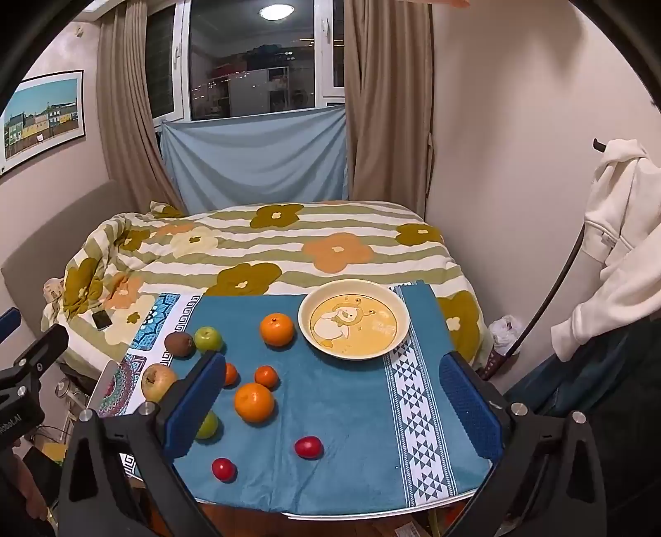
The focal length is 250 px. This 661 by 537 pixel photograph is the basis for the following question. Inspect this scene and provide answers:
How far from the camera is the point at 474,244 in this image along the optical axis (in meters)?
1.033

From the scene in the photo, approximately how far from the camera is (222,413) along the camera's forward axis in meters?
0.323

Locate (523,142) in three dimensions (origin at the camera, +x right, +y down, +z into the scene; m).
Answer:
(0.674, -0.491, 0.591)

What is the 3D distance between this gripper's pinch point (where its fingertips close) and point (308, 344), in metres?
0.318

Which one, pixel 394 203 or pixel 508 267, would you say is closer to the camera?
pixel 508 267

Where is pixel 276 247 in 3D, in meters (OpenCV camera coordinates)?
(-0.235, -0.149, 1.053)

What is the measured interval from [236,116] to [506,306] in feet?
6.023

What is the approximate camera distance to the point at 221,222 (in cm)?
125.5

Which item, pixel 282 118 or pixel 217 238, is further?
pixel 282 118

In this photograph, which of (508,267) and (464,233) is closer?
(508,267)

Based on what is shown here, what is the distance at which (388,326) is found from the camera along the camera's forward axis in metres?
0.459

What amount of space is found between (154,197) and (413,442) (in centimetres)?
203.9

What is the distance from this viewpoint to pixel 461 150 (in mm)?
1002

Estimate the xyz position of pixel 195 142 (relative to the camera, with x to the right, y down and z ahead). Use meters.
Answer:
(-0.911, -0.937, 1.332)

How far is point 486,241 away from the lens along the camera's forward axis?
93.6 centimetres

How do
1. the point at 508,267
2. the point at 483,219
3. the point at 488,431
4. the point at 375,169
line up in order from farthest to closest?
1. the point at 375,169
2. the point at 483,219
3. the point at 508,267
4. the point at 488,431

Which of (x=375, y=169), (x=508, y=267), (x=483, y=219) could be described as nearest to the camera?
(x=508, y=267)

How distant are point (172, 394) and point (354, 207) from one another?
133.9 cm

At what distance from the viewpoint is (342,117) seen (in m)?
1.364

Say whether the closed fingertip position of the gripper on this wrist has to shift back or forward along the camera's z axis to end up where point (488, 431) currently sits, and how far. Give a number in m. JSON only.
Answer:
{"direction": "back", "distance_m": 0.065}

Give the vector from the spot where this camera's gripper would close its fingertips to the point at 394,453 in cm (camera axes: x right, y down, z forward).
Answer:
(8.4, 19.5, 14.9)

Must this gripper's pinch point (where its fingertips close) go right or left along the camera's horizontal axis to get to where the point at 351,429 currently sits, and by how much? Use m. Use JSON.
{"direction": "right", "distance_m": 0.027}

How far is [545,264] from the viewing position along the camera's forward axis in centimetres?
60.0

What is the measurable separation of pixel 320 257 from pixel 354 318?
546 mm

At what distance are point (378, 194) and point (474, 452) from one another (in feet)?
5.004

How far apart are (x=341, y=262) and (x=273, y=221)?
1.604ft

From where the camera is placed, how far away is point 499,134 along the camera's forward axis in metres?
0.704
